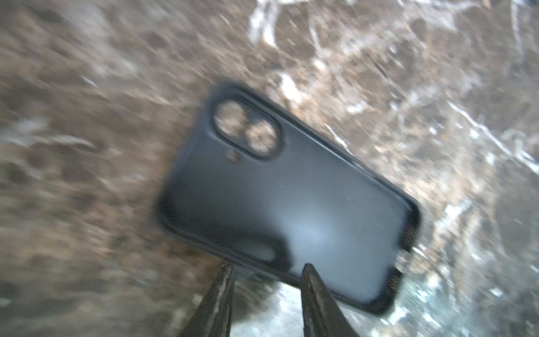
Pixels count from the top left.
In reality, the black case at column 287, row 208 is eight centimetres wide.
From where the picture was taken, the black case at column 287, row 208 is about eleven centimetres away.
